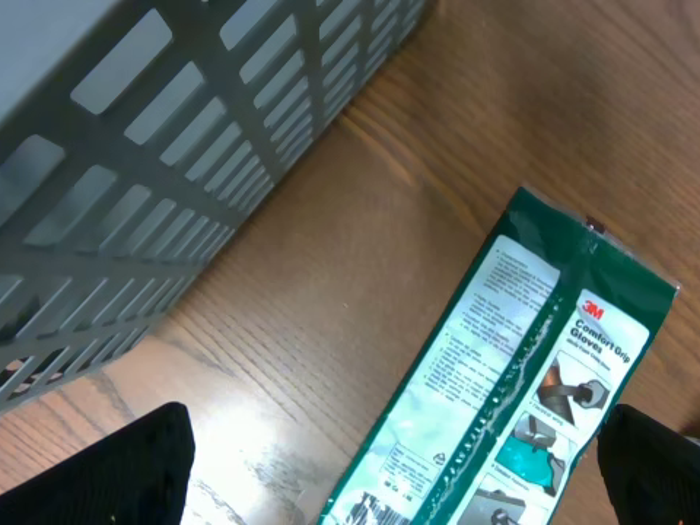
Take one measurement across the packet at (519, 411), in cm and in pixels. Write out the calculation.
Physical size ≈ 12.9 cm
Edge pixels: (421, 352), (583, 450)
Size in pixels = sqrt((583 - 421)^2 + (450 - 352)^2) = 189 px
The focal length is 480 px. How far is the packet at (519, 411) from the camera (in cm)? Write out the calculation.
Distance from the camera = focal length * physical size / size in pixels = 480 * 12.9 / 189 = 32.8 cm
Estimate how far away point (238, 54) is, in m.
0.139
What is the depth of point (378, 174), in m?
0.345
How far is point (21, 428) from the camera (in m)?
0.316
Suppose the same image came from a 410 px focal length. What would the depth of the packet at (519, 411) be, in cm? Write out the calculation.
Distance from the camera = focal length * physical size / size in pixels = 410 * 12.9 / 189 = 28.0 cm
